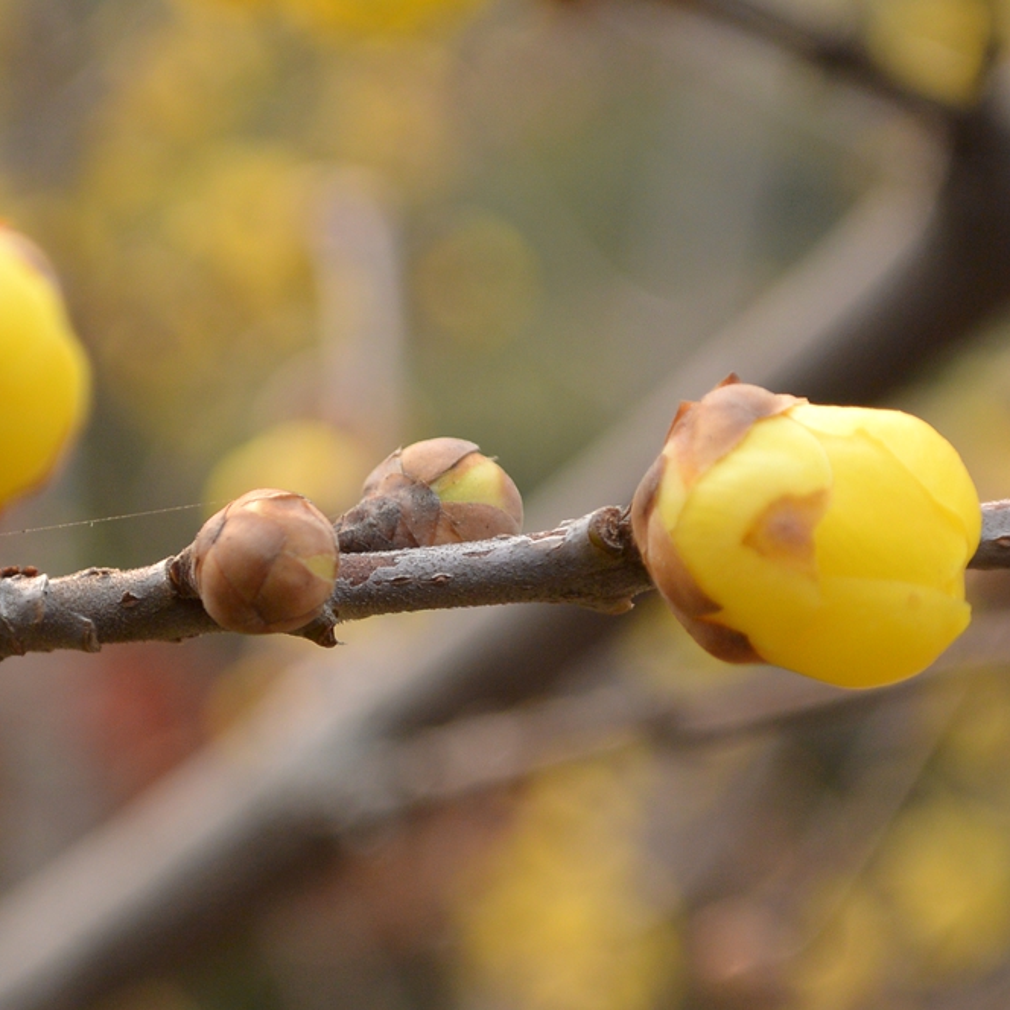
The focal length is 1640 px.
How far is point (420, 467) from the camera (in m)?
0.067
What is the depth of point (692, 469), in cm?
5.7
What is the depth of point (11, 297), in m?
0.047
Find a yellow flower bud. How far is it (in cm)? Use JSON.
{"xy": [808, 536], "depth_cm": 5.6}
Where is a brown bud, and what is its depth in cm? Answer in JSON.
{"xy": [432, 499], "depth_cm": 6.7}
